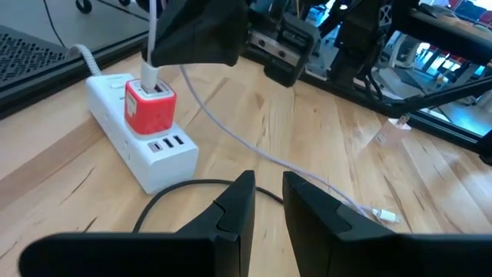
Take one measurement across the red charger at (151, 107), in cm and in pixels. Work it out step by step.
True size ~ 4.0 cm
Opposite edges: (124, 106), (174, 108)
Size in pixels = sqrt((174 - 124)**2 + (108 - 106)**2) = 50 px
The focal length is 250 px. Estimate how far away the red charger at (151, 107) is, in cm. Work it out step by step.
Distance from the camera = focal length * true size / size in pixels = 250 * 4.0 / 50 = 20.0 cm
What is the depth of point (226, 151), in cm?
28.8
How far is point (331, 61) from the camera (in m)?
0.581
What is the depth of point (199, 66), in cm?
43.5
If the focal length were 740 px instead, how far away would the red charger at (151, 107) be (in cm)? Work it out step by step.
Distance from the camera = focal length * true size / size in pixels = 740 * 4.0 / 50 = 59.2 cm
